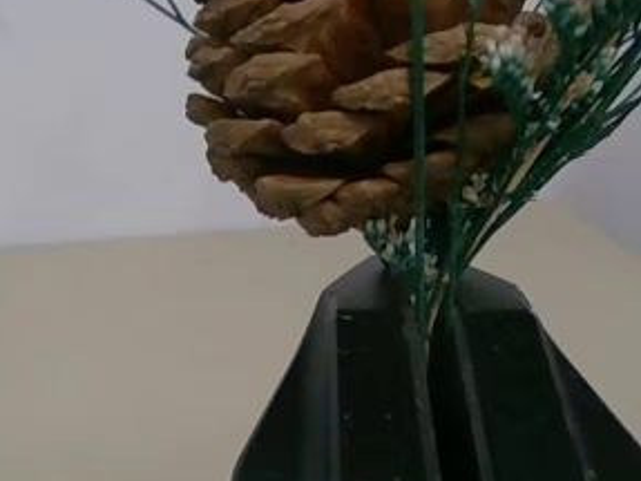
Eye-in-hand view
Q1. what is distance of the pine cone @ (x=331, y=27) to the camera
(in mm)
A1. 90

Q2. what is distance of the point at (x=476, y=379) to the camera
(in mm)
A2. 73

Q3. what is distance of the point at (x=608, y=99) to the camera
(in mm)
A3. 80

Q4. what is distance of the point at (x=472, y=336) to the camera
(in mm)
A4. 77

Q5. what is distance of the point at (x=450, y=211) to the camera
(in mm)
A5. 86

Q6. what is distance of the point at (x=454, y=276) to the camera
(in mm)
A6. 82

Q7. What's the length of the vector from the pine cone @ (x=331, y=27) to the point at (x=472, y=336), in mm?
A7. 35

